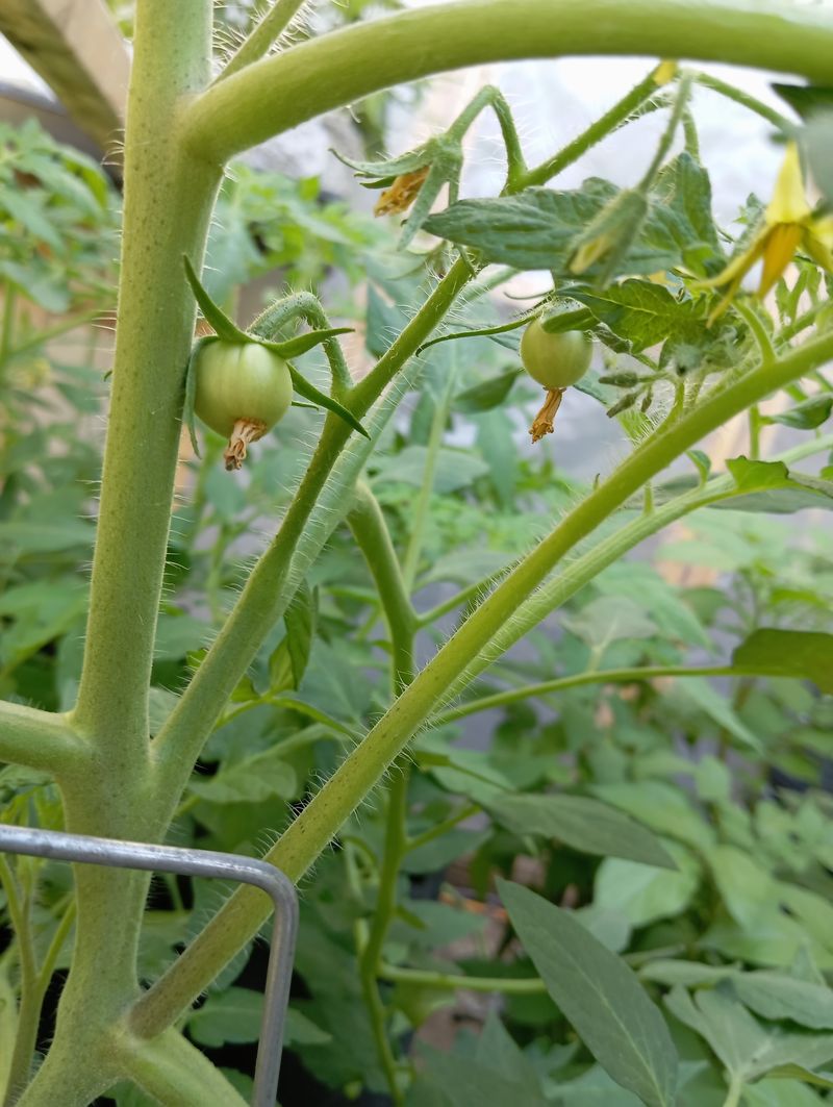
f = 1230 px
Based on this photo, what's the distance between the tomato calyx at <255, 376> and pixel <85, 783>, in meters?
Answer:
~0.096 m
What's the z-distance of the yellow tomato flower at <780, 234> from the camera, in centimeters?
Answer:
~19.0 cm
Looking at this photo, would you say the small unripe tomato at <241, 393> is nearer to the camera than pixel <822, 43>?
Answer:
nope
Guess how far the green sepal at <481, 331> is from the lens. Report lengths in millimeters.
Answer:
~230 mm
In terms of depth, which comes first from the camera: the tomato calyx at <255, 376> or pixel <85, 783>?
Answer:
the tomato calyx at <255, 376>
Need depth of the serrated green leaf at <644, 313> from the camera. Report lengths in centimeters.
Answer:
~20.8 cm
